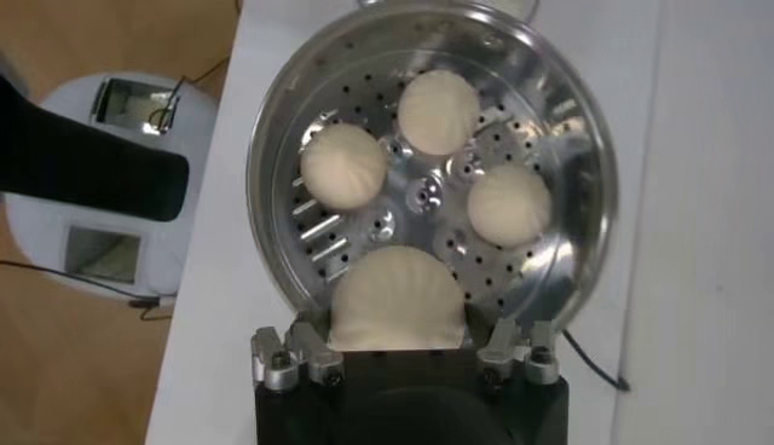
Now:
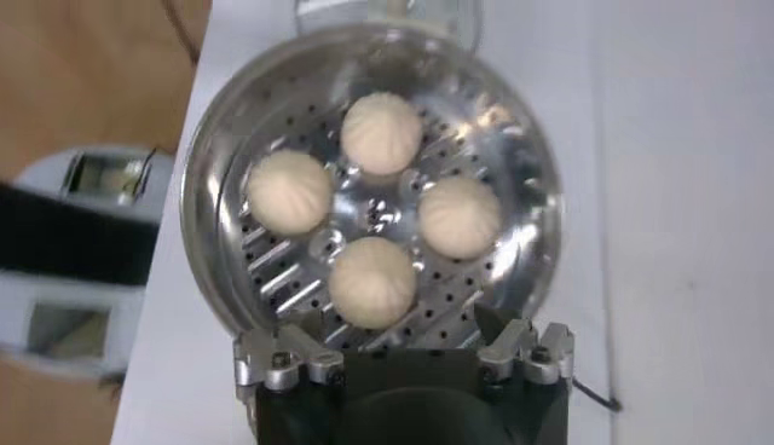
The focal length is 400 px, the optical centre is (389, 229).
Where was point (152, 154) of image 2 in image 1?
[179, 85]
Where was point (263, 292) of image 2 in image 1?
[313, 261]
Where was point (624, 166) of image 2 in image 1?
[671, 154]
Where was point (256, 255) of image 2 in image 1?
[308, 226]
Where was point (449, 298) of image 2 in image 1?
[488, 282]
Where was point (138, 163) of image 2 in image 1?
[165, 93]
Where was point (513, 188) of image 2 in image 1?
[566, 187]
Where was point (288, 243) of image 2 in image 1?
[338, 218]
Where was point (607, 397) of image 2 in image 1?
[616, 377]
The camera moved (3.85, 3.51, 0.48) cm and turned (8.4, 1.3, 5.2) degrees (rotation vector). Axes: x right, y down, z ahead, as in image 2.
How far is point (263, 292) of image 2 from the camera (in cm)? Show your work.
In image 1: (313, 261)
Lens distortion: small
With the camera's turn undone = (313, 261) rotated by (-8.4, -1.3, -5.2) degrees = (308, 329)
Parallax in x = 308 − 263 = 45 px
Pixels from centre = 308 − 389 = -81 px
Depth = (focal length × move right − pixels from centre × move ahead) ÷ parallax = (400 × 3.85 − (-81) × 0.48) ÷ 45 = (1540 − (-38.88)) ÷ 45 = 1578.88 ÷ 45 = 35.1 cm
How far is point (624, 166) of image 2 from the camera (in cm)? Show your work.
In image 1: (671, 154)
Lens distortion: small
With the camera's turn undone = (671, 154) rotated by (-8.4, -1.3, -5.2) degrees = (647, 190)
Parallax in y = 190 − 166 = 24 px
Pixels from centre = 190 − 229 = -39 px
Depth = (focal length × move down − pixels from centre × move ahead) ÷ parallax = (400 × 3.51 − (-39) × 0.48) ÷ 24 = (1404 − (-18.72)) ÷ 24 = 1422.72 ÷ 24 = 59.3 cm
